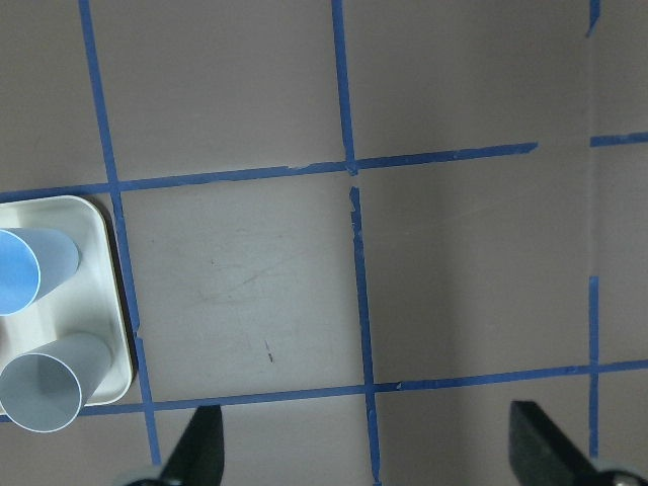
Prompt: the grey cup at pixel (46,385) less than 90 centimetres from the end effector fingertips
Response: yes

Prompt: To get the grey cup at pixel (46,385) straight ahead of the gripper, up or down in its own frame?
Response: down

